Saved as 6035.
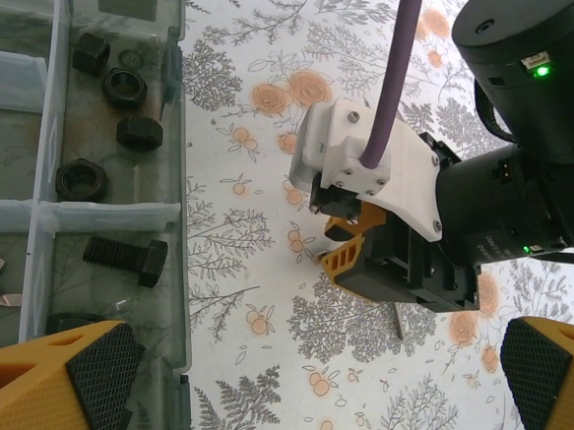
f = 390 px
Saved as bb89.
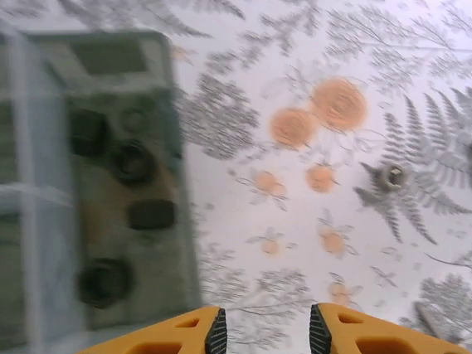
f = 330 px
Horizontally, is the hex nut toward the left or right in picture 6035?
left
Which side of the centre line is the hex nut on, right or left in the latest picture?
left
